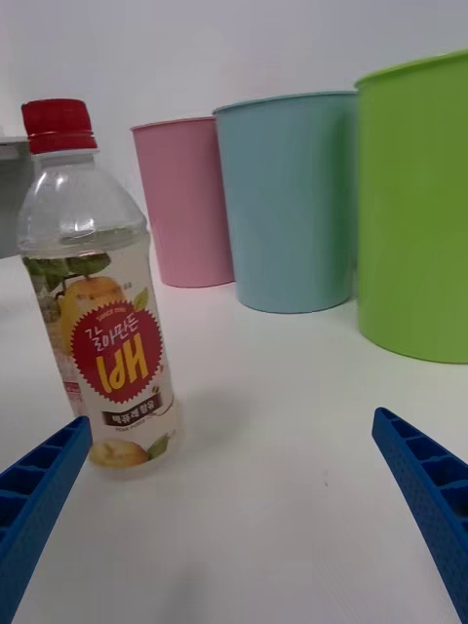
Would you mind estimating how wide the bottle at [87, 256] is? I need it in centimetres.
To grasp the bottle at [87, 256], the gripper must open about 6.0 centimetres.
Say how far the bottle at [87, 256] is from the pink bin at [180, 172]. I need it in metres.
The vector from the bottle at [87, 256] to the pink bin at [180, 172] has a length of 0.354 metres.
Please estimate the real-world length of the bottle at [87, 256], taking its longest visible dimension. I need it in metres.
Measured along its longest side, the bottle at [87, 256] is about 0.201 metres.
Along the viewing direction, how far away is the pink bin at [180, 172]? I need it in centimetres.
The pink bin at [180, 172] appears at a camera distance of 49.8 centimetres.
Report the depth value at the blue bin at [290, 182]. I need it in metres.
The blue bin at [290, 182] has a depth from the camera of 0.384 metres.
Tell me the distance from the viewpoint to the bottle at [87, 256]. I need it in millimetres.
The bottle at [87, 256] lies at roughly 182 millimetres from the camera.
